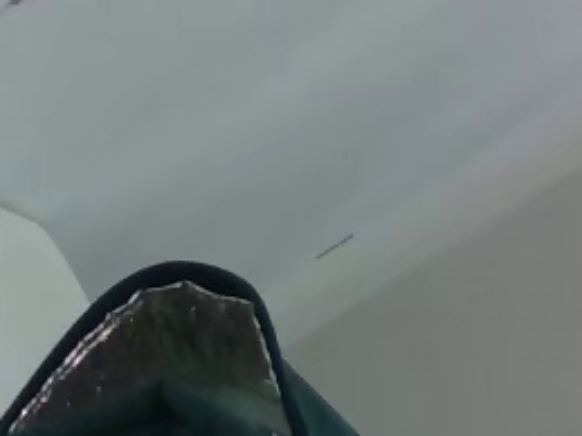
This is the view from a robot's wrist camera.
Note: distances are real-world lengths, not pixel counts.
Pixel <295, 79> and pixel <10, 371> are 320 mm apart.
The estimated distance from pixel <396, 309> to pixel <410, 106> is 654 mm.
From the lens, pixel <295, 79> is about 903 mm away.
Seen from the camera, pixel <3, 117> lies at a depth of 715 mm.
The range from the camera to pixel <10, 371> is 668 mm.
